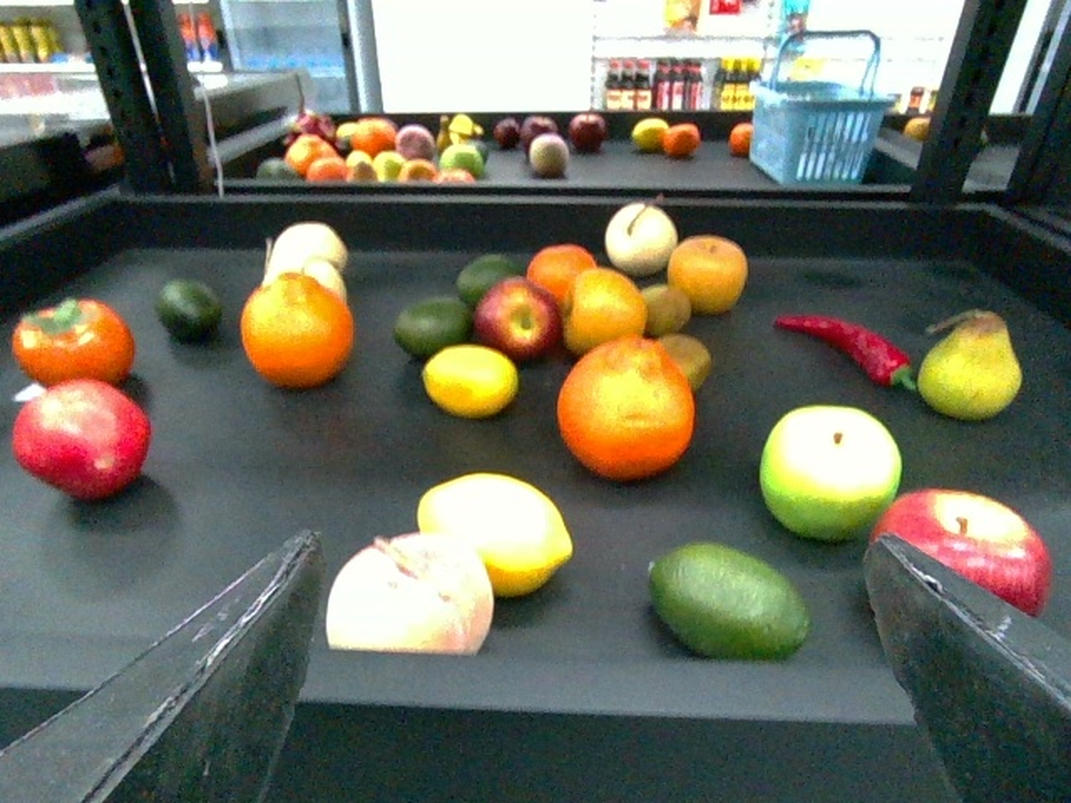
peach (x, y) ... column 412, row 598
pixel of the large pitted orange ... column 625, row 409
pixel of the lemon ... column 469, row 380
